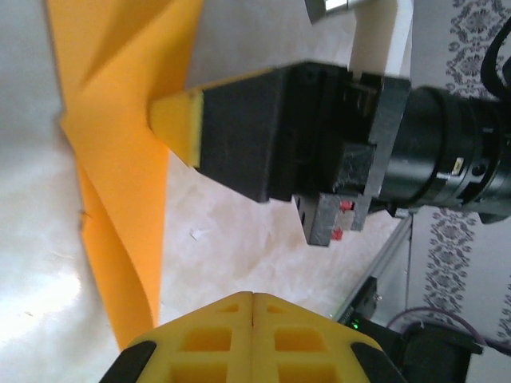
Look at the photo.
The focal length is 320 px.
Shift the hand to face the orange paper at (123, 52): how much over and up or down?
A: right by 58 mm; up by 68 mm B: right by 58 mm; down by 68 mm C: left by 58 mm; up by 68 mm D: left by 58 mm; down by 68 mm
Answer:
C
How much more forward travel do the fingers need to be level with the orange paper?
A: 118 mm B: 170 mm C: 246 mm D: 82 mm
Answer:
D
